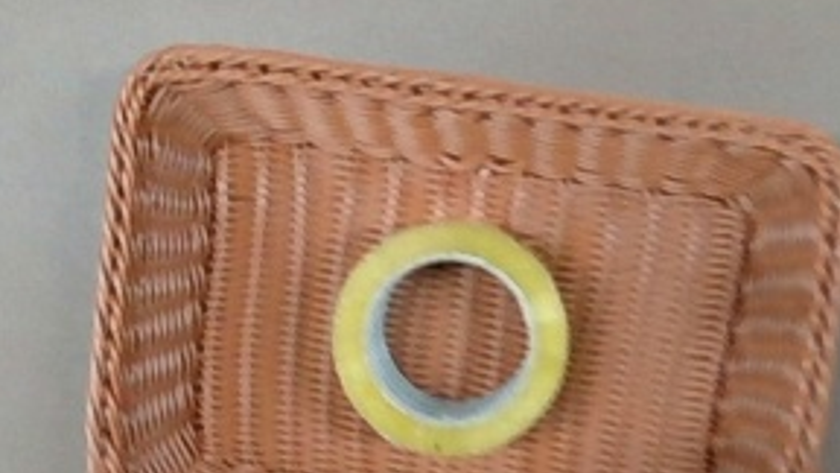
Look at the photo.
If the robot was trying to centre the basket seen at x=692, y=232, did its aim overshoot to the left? Yes
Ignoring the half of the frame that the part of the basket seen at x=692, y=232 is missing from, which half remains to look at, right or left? Right
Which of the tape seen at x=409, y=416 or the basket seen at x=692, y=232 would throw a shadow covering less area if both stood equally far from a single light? The tape
